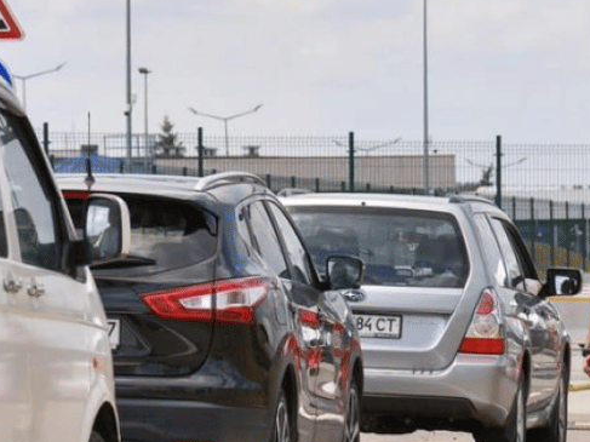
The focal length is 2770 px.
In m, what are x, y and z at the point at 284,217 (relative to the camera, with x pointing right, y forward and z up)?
(-0.06, 14.17, 0.02)

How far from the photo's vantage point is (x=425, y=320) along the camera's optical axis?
1632 cm

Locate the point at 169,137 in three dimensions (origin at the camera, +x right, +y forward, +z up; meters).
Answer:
(-1.59, 34.96, 1.05)

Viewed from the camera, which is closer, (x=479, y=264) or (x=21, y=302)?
(x=21, y=302)

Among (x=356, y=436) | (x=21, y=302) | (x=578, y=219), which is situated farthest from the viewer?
(x=578, y=219)

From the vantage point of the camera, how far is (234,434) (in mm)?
12244

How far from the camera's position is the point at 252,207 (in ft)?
43.7

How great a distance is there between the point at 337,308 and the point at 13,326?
216 inches

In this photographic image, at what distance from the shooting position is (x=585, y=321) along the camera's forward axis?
1460 inches

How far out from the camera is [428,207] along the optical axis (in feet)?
54.5

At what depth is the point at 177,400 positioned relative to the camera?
40.1 feet

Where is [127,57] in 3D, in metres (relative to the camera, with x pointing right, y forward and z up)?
(-3.46, 57.31, 3.38)

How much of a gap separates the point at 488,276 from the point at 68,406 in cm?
719

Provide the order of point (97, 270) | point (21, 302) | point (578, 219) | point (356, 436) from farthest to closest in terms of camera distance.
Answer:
point (578, 219), point (356, 436), point (97, 270), point (21, 302)

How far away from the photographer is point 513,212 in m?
45.6

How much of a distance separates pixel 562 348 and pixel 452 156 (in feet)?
71.4

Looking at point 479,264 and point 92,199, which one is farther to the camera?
point 479,264

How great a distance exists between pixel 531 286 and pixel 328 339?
15.2ft

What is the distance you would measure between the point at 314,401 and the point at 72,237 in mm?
3638

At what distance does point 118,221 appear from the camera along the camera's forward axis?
10.1 m

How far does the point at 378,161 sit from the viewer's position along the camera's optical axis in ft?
129

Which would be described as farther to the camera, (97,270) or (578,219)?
(578,219)

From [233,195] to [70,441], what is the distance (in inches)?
131
